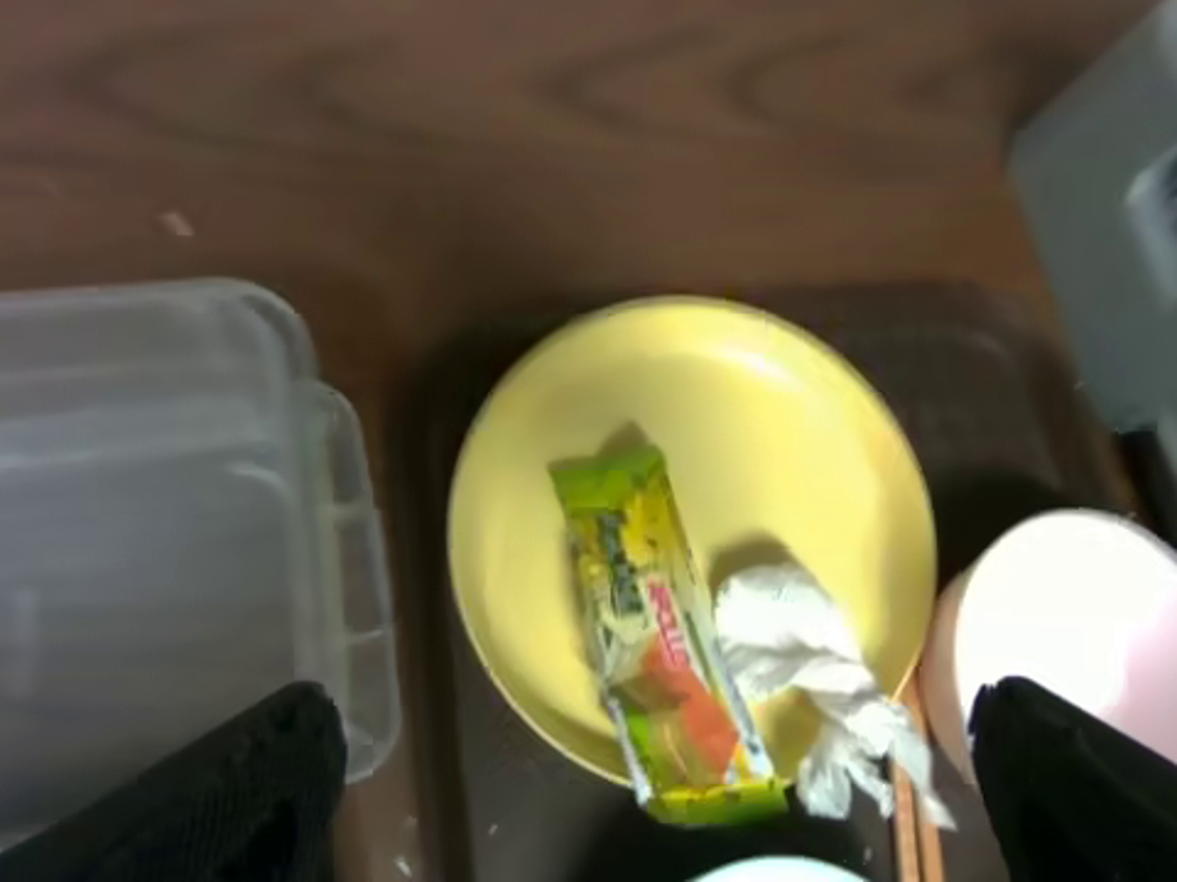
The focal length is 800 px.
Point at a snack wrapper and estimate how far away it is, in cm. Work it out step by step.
Pixel: (704, 782)
Opposite edges: (591, 462), (720, 822)
Size in pixels = √((720 - 591)² + (822 - 462)²) = 382 px
Physical size ≈ 13.1 cm
Depth = focal length · physical size / size in pixels = 800 · 13.1 / 382 = 27.4 cm
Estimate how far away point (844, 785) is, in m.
0.258
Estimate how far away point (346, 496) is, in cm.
28.7
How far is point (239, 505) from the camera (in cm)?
27.8
